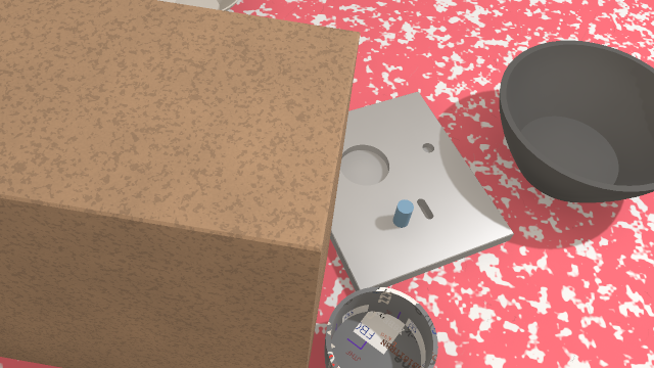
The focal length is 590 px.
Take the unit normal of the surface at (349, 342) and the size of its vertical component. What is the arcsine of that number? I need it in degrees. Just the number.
90

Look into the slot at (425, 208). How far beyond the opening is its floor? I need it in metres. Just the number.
0.008

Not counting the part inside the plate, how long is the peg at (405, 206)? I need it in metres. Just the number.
0.017

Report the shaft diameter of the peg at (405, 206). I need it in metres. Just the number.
0.010

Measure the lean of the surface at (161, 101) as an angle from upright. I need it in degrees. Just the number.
90

